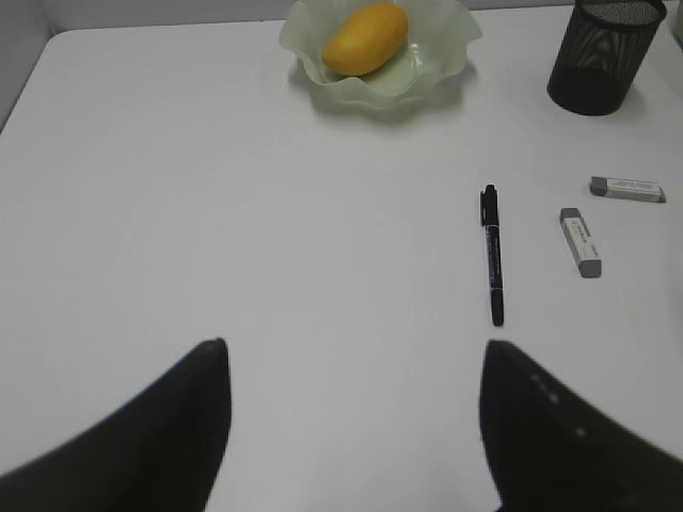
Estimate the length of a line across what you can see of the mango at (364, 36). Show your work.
Real size ≈ 6.0 cm
Endpoints: (346, 21), (389, 58)
Size in the image = √((389 - 346)² + (58 - 21)²) = 57 px
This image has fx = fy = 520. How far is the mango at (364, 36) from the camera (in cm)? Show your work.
Depth = focal length · real size / size in the image = 520 · 6.0 / 57 = 54.7 cm
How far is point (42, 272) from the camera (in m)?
0.425
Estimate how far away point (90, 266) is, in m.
0.429
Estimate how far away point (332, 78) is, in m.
0.583
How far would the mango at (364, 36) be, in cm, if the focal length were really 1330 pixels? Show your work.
Depth = focal length · real size / size in the image = 1330 · 6.0 / 57 = 140.0 cm
